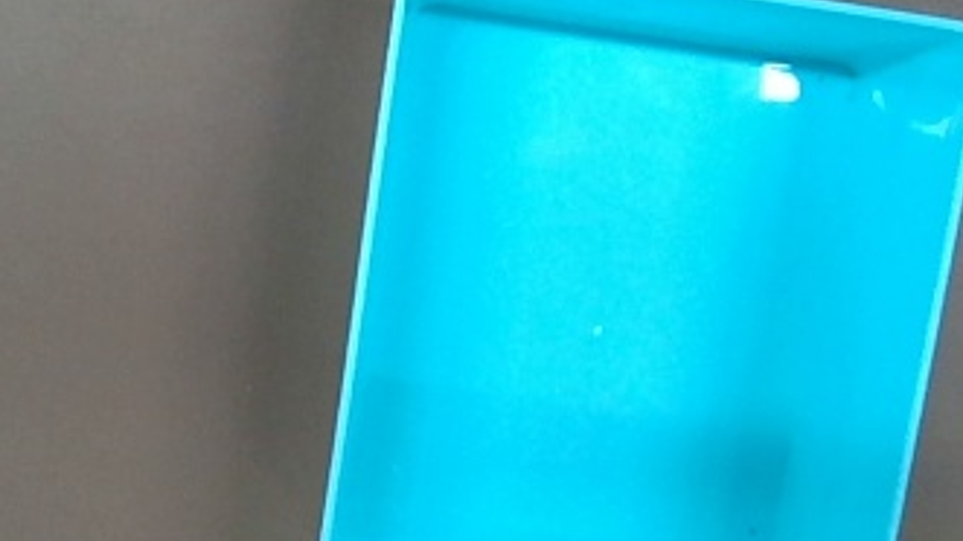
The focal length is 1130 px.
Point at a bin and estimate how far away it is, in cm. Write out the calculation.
Location: (638, 353)
Endpoints: (354, 320), (922, 400)
Span in pixels = √((922 − 354)² + (400 − 320)²) = 574 px
True span ≈ 25.8 cm
Depth = focal length × true span / span in pixels = 1130 × 25.8 / 574 = 50.8 cm
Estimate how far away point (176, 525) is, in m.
0.572
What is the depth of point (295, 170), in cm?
55.6
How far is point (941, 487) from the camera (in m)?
0.574
